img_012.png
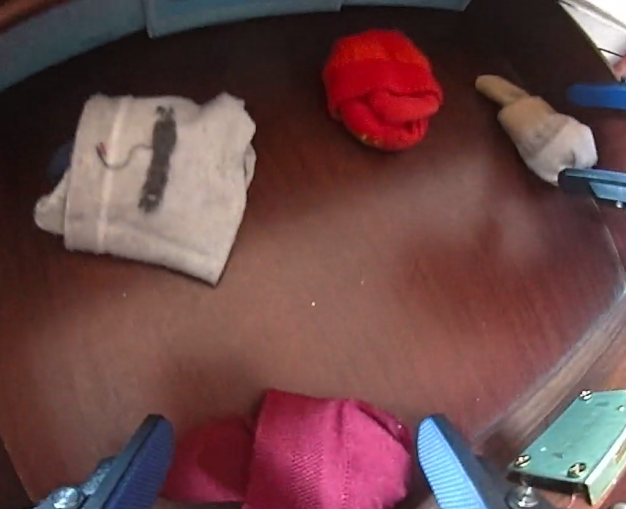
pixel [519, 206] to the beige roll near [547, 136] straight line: 49 mm
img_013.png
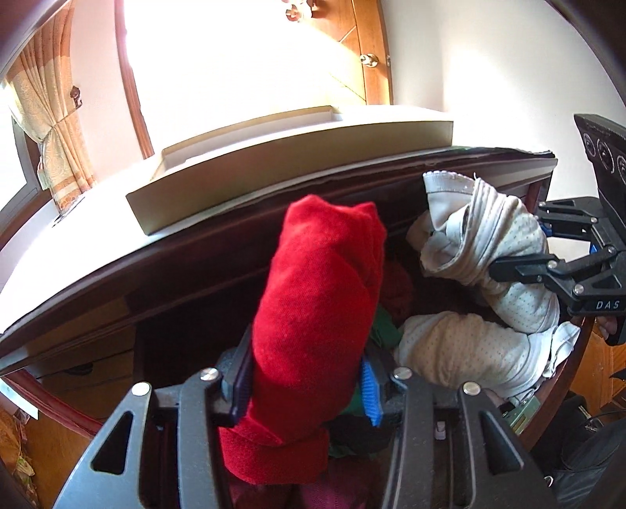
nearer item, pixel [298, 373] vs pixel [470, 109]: pixel [298, 373]
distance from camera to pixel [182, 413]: 44 mm
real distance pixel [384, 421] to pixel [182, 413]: 50 mm
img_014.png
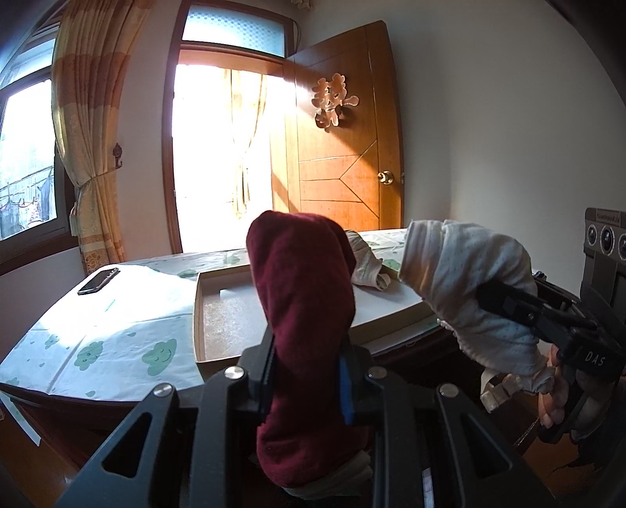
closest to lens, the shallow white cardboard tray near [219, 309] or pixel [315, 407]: pixel [315, 407]
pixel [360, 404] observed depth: 60 mm
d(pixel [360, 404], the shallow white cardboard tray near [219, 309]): 265 mm
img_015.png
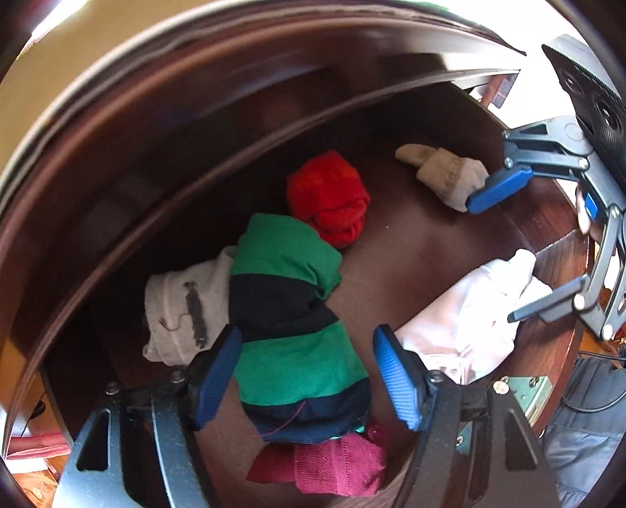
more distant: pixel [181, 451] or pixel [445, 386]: pixel [445, 386]
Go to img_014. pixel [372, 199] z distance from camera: 950 mm
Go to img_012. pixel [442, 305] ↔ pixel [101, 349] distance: 158 mm
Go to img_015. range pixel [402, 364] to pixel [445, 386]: 20 mm
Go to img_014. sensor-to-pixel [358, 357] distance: 79 mm
